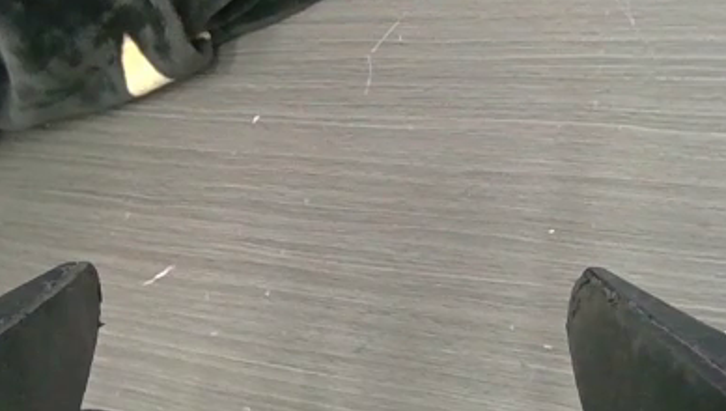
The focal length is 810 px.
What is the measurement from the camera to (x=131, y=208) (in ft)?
1.849

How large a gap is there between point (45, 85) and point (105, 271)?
0.132 metres

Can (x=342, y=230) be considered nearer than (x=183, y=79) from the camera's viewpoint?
Yes

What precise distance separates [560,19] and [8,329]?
1.448 ft

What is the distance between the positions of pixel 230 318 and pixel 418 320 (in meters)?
0.123

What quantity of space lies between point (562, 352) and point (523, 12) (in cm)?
21.3

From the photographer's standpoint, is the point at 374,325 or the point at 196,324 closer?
the point at 374,325

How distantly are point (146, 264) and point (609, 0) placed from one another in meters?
0.342

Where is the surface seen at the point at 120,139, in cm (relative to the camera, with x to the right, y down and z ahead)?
(-17.8, -4.9, 58.9)

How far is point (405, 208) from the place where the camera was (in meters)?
0.490

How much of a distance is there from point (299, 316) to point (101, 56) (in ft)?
0.722

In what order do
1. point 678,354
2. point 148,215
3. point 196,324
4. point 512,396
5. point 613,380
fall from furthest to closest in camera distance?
point 148,215 > point 196,324 > point 512,396 > point 613,380 > point 678,354

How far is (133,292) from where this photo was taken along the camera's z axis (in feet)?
1.768

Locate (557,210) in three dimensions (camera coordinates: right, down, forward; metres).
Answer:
(0.109, 0.002, 0.456)

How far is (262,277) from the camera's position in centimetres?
50.8

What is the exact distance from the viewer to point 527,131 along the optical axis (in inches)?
18.85

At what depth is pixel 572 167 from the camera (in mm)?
462

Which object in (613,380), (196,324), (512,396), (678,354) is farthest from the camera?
(196,324)

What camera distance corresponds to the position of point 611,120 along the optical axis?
463mm

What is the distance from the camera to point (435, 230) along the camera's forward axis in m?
0.478

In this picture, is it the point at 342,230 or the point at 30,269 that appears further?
the point at 30,269

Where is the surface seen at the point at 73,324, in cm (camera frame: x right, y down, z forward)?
(-4.9, 2.0, 13.7)

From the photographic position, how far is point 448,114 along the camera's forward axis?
50.1 centimetres
